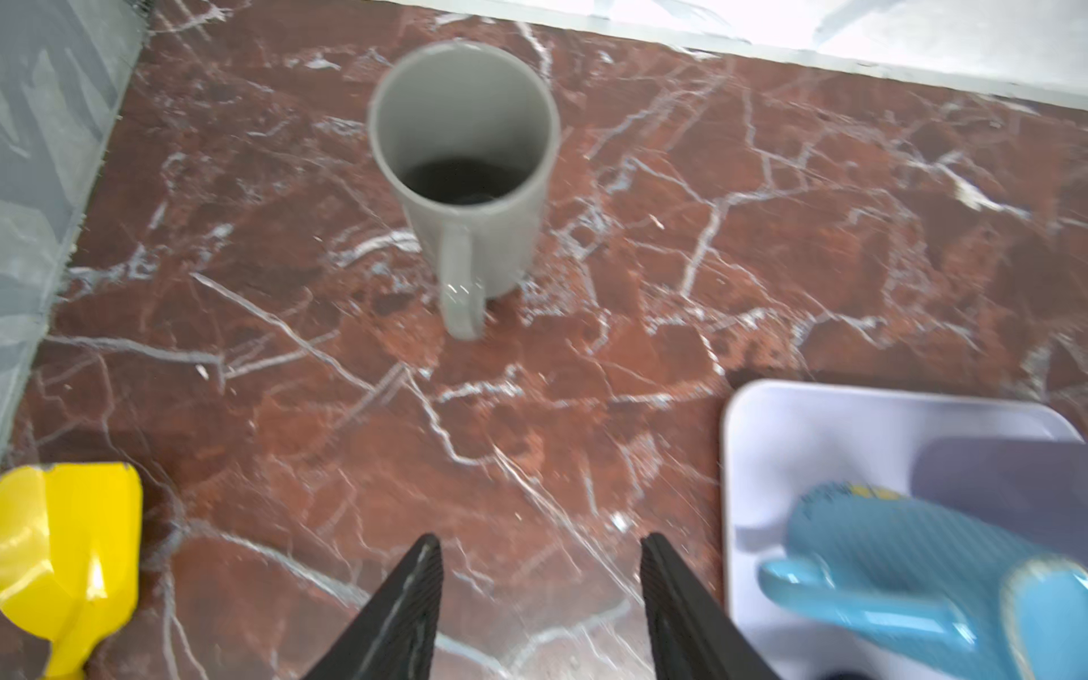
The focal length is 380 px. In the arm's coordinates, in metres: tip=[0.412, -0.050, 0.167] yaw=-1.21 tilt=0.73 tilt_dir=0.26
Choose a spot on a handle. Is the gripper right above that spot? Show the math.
Handle: at (462, 289)
Going straight down, the gripper lands at: (515, 491)
Offset right in the picture ≈ -0.028 m
Offset up in the picture ≈ 0.087 m
Picture right, in the arm's axes = (cos(yaw), sin(yaw)) = (cos(-1.21), sin(-1.21)) = (0.353, -0.936)
Picture up, in the arm's axes = (-sin(yaw), cos(yaw)) = (0.936, 0.353)
Move = offset right × picture right + offset up × picture up = -0.028 × (0.353, -0.936) + 0.087 × (0.936, 0.353) = (0.072, 0.057) m
Goal = tip + move = (0.412, -0.050) + (0.072, 0.057) = (0.484, 0.007) m
Distance to move = √(0.072² + 0.057²) = 0.092 m
Lined up (within 0.02 m)? 0.092 ≥ 0.02, so no
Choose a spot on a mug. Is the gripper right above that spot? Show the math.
Mug: at (462, 126)
Going straight down, the gripper lands at: (515, 491)
Offset right in the picture ≈ -0.034 m
Offset up in the picture ≈ 0.184 m
Picture right, in the arm's axes = (cos(yaw), sin(yaw)) = (cos(-1.21), sin(-1.21)) = (0.353, -0.936)
Picture up, in the arm's axes = (-sin(yaw), cos(yaw)) = (0.936, 0.353)
Move = offset right × picture right + offset up × picture up = -0.034 × (0.353, -0.936) + 0.184 × (0.936, 0.353) = (0.160, 0.097) m
Goal = tip + move = (0.412, -0.050) + (0.160, 0.097) = (0.572, 0.047) m
Distance to move = √(0.160² + 0.097²) = 0.187 m
Lined up (within 0.02 m)? 0.187 ≥ 0.02, so no
